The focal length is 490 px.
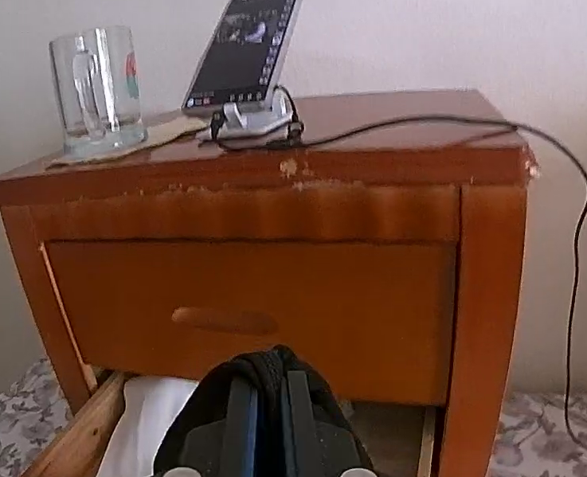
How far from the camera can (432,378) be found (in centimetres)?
38.0

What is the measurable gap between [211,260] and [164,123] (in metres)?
0.205

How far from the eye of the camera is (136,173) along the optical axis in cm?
35.1

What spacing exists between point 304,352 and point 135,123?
0.842ft

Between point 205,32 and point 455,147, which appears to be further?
point 205,32

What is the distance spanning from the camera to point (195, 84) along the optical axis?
0.398 metres

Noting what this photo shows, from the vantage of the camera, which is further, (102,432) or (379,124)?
(102,432)

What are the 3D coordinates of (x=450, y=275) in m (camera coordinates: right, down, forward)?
(0.114, 0.027, 0.342)

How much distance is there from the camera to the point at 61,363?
0.498 metres

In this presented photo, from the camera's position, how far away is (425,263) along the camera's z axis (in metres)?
0.344

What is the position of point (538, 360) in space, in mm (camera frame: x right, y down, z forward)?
(415, 201, 734)

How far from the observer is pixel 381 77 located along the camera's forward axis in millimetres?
658

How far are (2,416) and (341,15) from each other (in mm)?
939

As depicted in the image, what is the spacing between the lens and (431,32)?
61.2 centimetres

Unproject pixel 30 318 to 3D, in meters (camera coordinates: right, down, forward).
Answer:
(-0.653, 0.196, 1.082)

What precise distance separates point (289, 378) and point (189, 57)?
0.710 metres

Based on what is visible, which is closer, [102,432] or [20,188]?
[20,188]

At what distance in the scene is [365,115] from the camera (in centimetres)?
44.0

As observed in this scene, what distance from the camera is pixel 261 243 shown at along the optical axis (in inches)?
14.75

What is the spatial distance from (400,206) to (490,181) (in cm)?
6.8

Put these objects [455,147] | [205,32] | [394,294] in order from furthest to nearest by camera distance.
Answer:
[205,32], [394,294], [455,147]

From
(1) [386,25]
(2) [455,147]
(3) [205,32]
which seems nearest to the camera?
(2) [455,147]

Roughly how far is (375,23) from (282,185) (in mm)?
427
